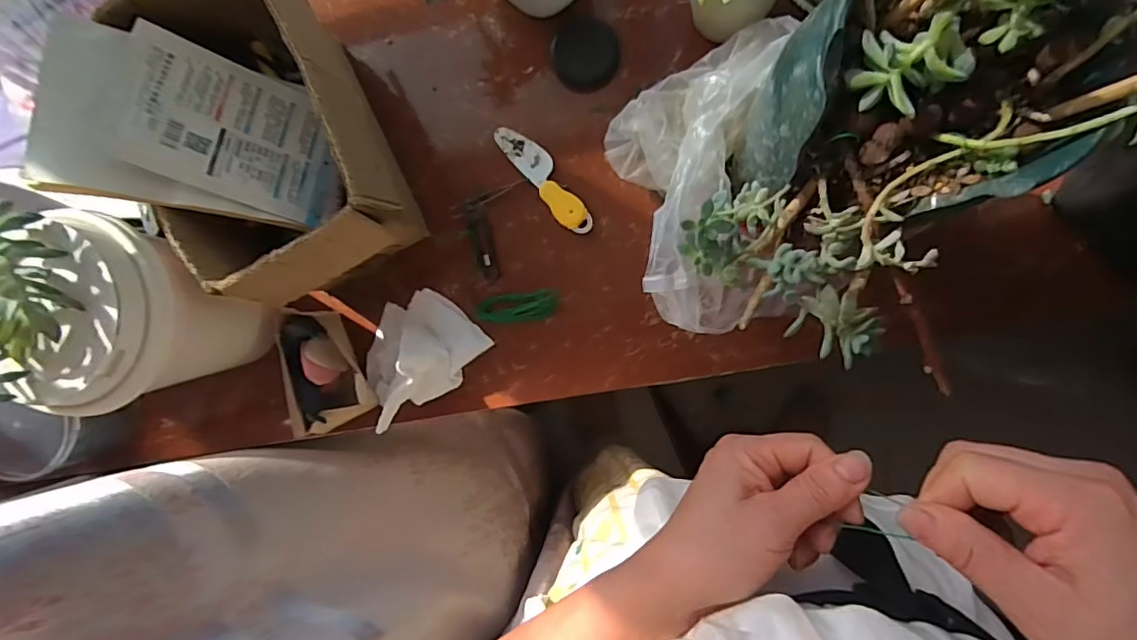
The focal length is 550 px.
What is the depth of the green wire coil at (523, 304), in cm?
53.4
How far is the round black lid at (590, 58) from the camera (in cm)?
51.5
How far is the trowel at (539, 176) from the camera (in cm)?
52.8
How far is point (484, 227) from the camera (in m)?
0.53
